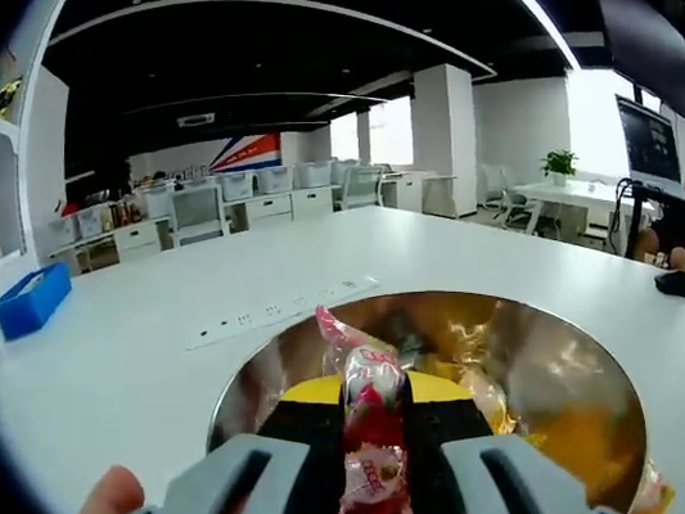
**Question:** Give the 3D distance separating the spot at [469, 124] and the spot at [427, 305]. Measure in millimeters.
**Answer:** 4498 millimeters

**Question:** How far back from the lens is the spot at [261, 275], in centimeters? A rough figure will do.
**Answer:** 50 centimeters

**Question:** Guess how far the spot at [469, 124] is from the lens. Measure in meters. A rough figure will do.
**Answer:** 3.61 meters

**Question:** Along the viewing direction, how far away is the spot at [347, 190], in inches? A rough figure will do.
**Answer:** 99 inches

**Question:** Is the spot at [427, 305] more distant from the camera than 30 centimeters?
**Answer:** No

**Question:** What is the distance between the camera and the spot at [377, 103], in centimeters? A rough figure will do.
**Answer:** 518 centimeters

